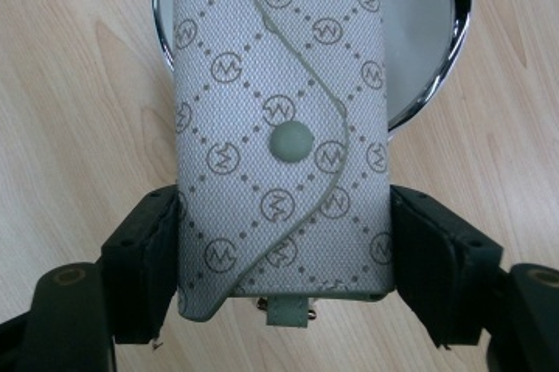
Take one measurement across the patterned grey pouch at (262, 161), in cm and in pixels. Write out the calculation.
Real size ≈ 5.4 cm
Opposite edges: (179, 163), (387, 160)
Size in pixels = √((387 - 179)² + (163 - 160)²) = 208 px
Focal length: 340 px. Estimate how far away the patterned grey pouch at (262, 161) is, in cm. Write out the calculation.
Depth = focal length · real size / size in pixels = 340 · 5.4 / 208 = 8.8 cm
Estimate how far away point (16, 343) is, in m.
0.061
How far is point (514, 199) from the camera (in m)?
0.261
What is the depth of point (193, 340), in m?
0.212
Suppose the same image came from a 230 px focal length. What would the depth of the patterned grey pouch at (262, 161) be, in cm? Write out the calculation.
Depth = focal length · real size / size in pixels = 230 · 5.4 / 208 = 6.0 cm
